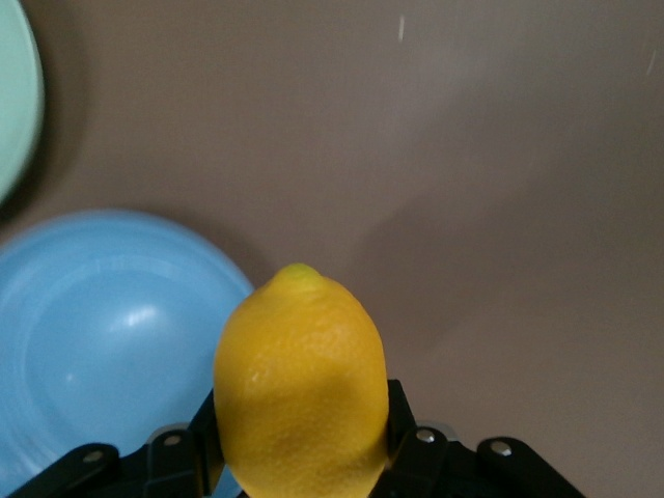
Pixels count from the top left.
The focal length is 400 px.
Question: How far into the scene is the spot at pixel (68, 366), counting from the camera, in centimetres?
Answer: Estimated at 23.6 centimetres.

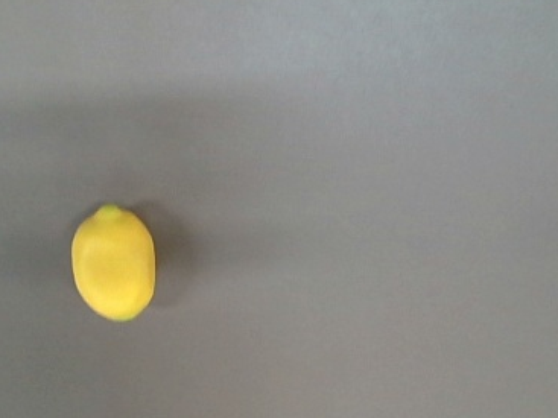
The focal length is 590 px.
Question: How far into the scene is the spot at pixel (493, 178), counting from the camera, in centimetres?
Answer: Estimated at 47.8 centimetres.

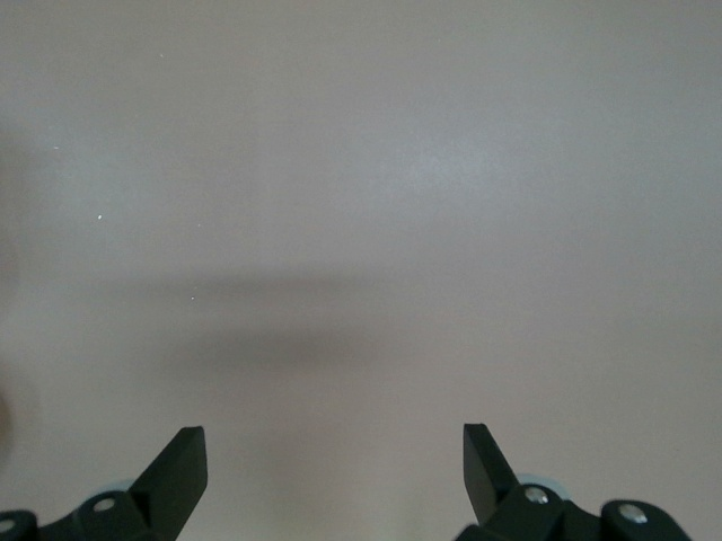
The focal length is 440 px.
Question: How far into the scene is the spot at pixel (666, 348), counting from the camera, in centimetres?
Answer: Estimated at 57.2 centimetres.

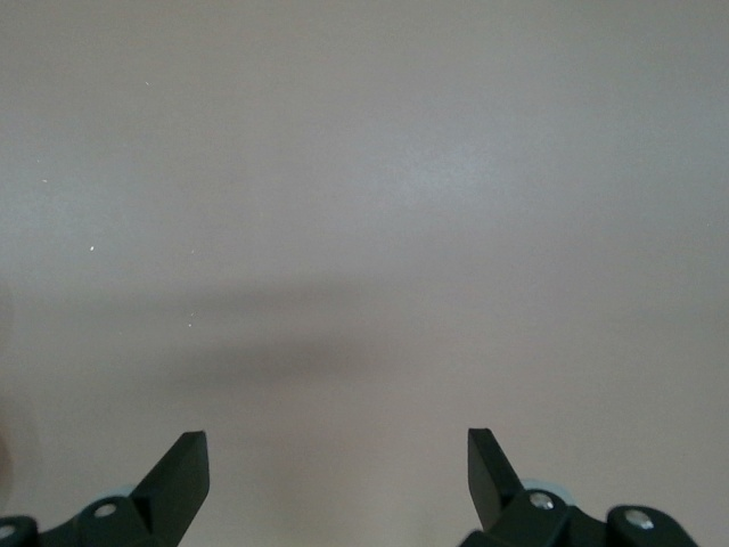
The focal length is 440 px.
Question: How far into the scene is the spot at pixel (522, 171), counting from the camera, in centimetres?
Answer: Estimated at 54.8 centimetres.

